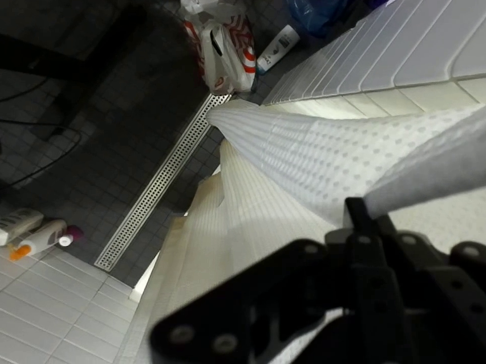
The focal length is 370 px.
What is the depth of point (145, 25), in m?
1.337
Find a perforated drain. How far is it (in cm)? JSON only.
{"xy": [189, 140], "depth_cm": 144.6}
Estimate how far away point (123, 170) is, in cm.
143.4
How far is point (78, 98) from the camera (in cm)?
135.6
